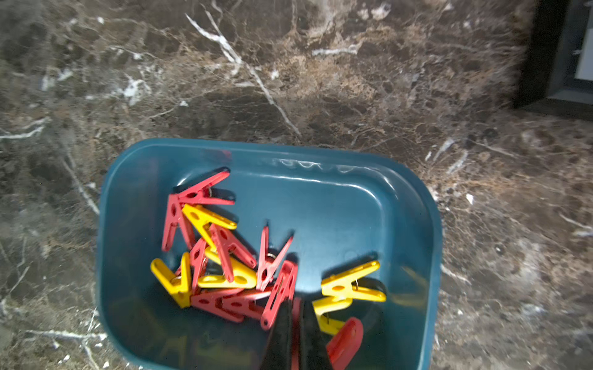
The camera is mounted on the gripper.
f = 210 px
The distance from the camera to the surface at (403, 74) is 7.5 in.
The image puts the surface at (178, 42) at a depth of 8.7 in.
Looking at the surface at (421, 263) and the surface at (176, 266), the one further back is the surface at (176, 266).
